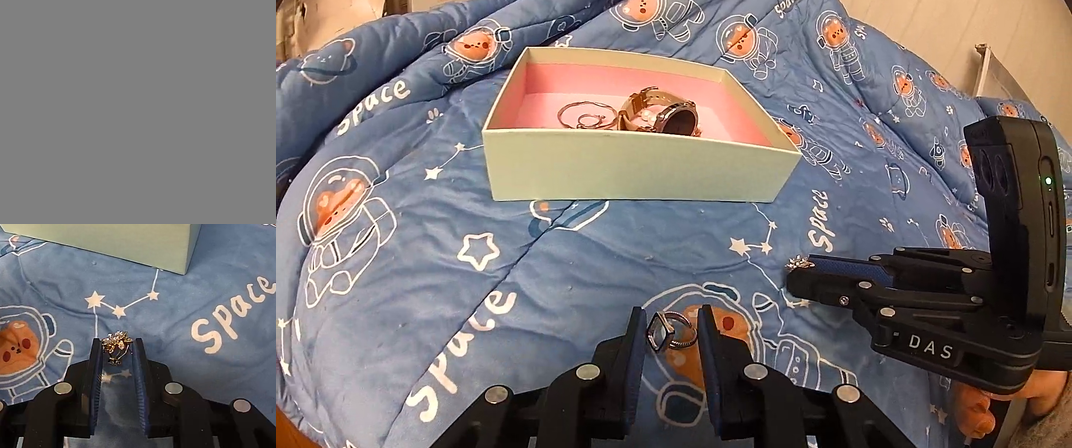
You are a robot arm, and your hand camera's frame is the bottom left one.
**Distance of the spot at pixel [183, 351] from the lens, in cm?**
13.2

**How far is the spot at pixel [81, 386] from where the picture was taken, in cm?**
8.7

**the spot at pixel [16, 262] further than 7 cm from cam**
yep

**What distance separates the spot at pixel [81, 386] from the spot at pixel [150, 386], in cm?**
2.7

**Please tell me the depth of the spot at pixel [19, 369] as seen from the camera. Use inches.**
5.2

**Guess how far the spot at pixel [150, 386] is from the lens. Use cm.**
9.1

